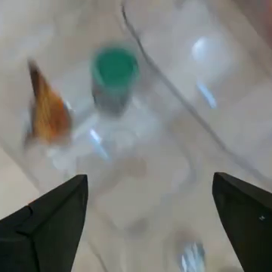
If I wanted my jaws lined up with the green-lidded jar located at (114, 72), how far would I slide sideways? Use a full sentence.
The off-center distance of the green-lidded jar located at (114, 72) from the gripper centerline is 21 millimeters to the left.
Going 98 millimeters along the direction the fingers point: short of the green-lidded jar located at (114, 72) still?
Yes
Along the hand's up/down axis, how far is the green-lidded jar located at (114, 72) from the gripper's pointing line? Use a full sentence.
In the wrist camera image, the vertical offset of the green-lidded jar located at (114, 72) from the gripper's pointing line is 36 millimeters up.
